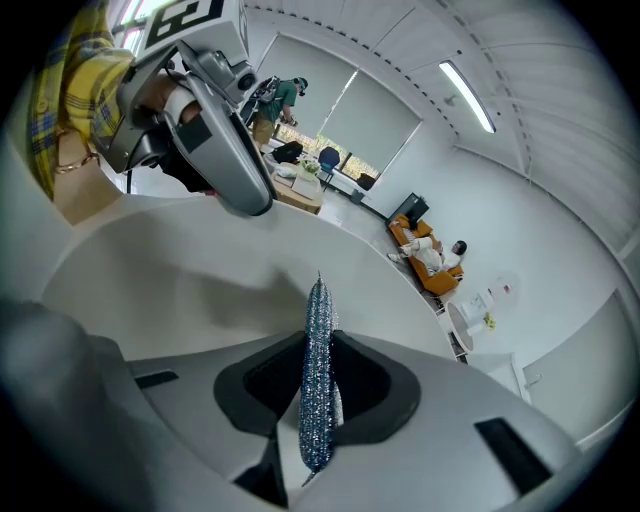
Prompt: Taking 0.31 ft as the threshold, is point <436, 339> beyond it from the camera? Answer yes or no.
Response: yes

Prompt: what is distance between point <325, 204> and point <410, 148>
Tell me briefly.
Response: It comes to 7.7 ft.

Prompt: In the actual world, point <341, 171> is how far from point <436, 339>? Tell me briefly.
Response: Estimated: 11.9 ft.

Prompt: How far away does point <444, 283> sit from the point where this was shot? Tell me briefly.
Response: Around 6.1 ft.

Prompt: What's the as-the-crow-flies distance from point <384, 213> to point <444, 283>? Tell me briefly.
Response: I'd say 7.6 ft.

Prompt: In this image, is point <341, 171> over 20 ft away from the camera? Answer yes or no.
Response: no

Prompt: Point <429, 180> is how far from the camera? Tell me briefly.
Response: It's about 9.5 ft away.

